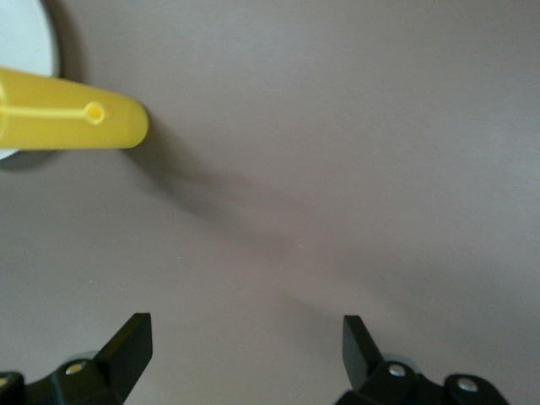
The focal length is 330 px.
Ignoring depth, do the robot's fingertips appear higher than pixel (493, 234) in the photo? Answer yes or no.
no
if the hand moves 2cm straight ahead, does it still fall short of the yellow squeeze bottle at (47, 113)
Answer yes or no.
yes
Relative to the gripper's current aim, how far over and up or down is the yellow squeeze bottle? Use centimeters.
left: 12.8, up: 11.1
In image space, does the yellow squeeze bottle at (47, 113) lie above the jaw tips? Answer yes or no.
yes
